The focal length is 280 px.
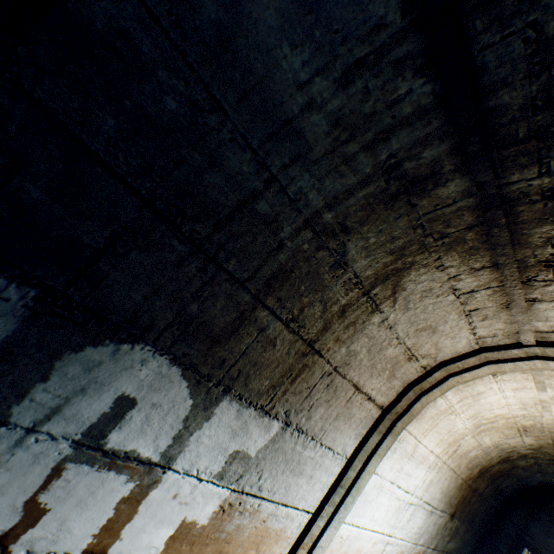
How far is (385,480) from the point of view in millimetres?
1835

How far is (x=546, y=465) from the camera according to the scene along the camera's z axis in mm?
2760

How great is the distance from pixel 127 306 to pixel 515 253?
1.34 meters

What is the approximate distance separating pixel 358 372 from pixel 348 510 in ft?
2.94

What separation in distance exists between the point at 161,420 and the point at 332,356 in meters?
0.74

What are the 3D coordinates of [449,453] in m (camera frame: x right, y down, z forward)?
(1.37, 1.40, 2.21)

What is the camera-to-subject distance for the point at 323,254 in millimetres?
1029

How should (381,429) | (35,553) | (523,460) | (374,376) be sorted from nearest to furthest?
(35,553) → (374,376) → (381,429) → (523,460)

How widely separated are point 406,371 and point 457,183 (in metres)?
1.07

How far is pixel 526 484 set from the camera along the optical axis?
3.27 meters

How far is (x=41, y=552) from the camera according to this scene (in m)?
0.83

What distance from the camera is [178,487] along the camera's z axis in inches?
40.6

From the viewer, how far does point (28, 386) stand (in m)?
0.73

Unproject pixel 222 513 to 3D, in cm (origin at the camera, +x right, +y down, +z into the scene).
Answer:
(-23, 100, 117)

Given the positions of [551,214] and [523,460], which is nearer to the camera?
[551,214]

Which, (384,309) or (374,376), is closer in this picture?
(384,309)

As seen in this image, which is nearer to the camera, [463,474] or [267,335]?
[267,335]

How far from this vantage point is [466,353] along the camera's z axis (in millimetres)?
1514

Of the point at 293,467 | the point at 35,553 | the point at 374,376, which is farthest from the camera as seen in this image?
the point at 374,376

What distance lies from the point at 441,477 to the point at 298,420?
75.1 inches

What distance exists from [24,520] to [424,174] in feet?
5.13

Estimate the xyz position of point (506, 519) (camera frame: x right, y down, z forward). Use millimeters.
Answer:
(2803, 2962, 3379)

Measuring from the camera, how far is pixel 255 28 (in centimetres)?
65
